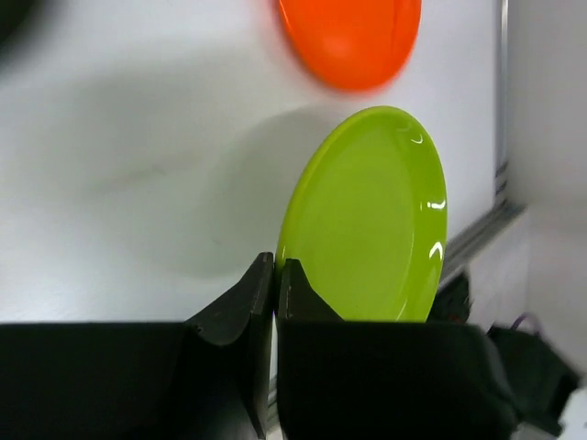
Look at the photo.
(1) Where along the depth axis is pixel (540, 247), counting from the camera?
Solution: Approximately 571 millimetres.
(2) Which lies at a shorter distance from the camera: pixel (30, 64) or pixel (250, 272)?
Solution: Pixel (250, 272).
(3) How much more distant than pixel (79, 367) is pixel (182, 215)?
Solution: Approximately 196 millimetres.
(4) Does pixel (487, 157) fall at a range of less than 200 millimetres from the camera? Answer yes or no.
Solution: No.
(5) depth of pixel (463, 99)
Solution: Approximately 395 millimetres.
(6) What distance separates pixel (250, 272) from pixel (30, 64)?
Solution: Approximately 150 millimetres.
